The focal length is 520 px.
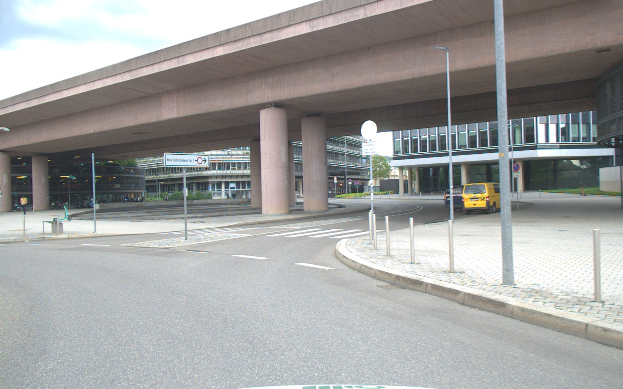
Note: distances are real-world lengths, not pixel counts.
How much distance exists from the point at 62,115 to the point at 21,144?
1205 cm

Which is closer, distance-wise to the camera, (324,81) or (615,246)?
(615,246)

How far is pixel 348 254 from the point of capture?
12778 millimetres

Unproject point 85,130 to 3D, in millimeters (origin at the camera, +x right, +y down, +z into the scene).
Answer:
(-23736, -5963, 53699)

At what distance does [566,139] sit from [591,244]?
6271 cm

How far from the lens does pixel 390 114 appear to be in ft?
160

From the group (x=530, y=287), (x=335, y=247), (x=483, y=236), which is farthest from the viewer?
(x=483, y=236)

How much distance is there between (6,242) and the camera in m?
23.7

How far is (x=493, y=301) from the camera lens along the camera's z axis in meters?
7.10

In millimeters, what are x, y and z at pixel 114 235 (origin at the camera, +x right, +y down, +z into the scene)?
(-9763, 2027, 25244)

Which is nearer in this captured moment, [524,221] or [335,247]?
[335,247]

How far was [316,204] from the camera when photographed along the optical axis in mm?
41528

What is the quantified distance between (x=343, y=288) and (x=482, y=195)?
2624cm

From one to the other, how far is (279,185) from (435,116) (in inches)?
678

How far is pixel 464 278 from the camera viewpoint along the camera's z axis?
28.9 feet

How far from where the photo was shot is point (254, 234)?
73.5 ft

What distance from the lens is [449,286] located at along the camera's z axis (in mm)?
8182

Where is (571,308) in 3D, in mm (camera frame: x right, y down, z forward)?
(3098, 1352, 6364)

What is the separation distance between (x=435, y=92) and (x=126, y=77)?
2407 centimetres

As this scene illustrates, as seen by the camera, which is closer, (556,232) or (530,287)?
(530,287)

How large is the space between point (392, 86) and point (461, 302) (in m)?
26.2

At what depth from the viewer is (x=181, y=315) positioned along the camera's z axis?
7.21 meters

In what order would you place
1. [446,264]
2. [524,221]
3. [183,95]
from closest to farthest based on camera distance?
[446,264]
[524,221]
[183,95]
